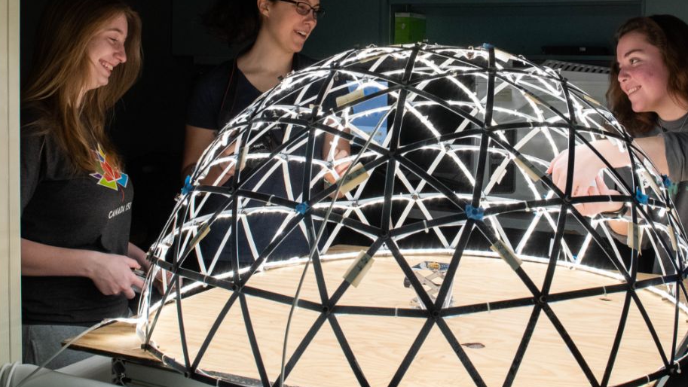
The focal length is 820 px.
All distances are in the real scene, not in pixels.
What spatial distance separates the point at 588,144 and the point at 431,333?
0.36 meters

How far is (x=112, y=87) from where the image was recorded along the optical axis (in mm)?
2032

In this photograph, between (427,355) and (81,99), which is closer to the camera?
(427,355)

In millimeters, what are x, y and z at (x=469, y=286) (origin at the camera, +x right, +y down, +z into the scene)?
(231, 171, 1498)

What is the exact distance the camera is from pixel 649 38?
2010 millimetres

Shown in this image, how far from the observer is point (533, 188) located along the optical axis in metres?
1.11

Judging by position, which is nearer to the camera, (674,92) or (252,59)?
(674,92)

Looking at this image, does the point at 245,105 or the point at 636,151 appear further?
the point at 245,105

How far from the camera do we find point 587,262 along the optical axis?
3345 mm

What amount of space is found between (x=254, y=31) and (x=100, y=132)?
72 centimetres

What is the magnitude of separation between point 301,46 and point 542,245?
1686 millimetres

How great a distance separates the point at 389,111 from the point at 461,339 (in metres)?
0.35

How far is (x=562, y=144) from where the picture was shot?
11.6 ft

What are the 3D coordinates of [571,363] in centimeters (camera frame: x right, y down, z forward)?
(30, 23, 108)

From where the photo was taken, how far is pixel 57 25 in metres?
1.77

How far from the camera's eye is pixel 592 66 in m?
3.66

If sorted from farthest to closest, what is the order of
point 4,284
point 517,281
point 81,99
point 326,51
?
point 326,51 > point 81,99 > point 517,281 > point 4,284

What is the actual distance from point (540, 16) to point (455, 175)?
3.65ft

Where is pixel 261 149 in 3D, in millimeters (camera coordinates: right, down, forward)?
(-210, -113, 2110)

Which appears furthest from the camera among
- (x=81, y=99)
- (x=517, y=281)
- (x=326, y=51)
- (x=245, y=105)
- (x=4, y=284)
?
(x=326, y=51)

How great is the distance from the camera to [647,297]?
4.77ft

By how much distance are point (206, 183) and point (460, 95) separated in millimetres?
2111

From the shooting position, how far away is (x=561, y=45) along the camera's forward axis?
13.7 feet
